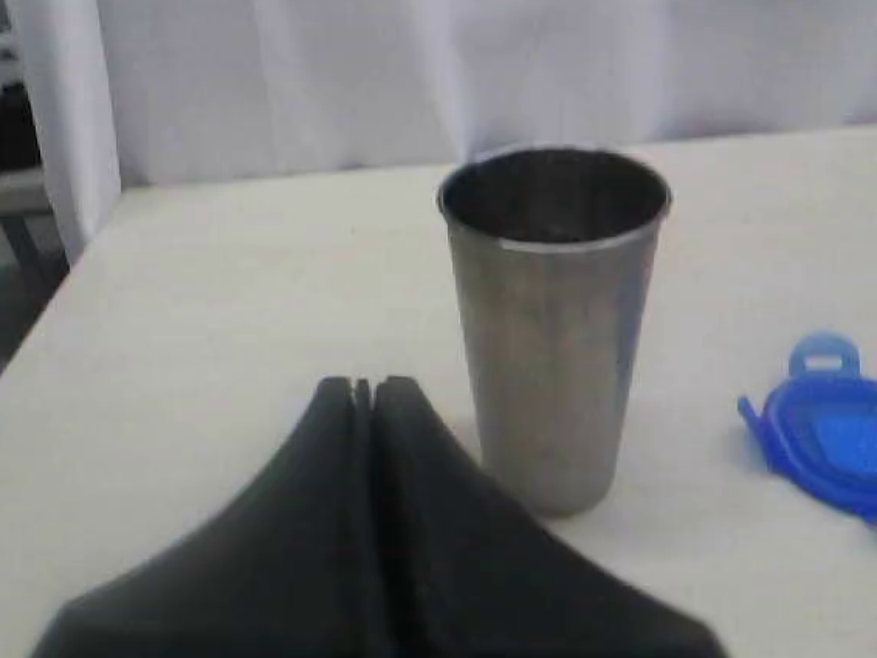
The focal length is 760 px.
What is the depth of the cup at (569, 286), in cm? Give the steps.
Actual span ≈ 15.3 cm
Edge pixels: (545, 149), (605, 491)
Span in pixels = sqrt((605 - 545)^2 + (491 - 149)^2) = 347 px
Distance = focal length * actual span / span in pixels = 760 * 15.3 / 347 = 33.5 cm
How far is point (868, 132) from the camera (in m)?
0.632
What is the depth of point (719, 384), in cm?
39.5
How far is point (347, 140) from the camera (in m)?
0.668
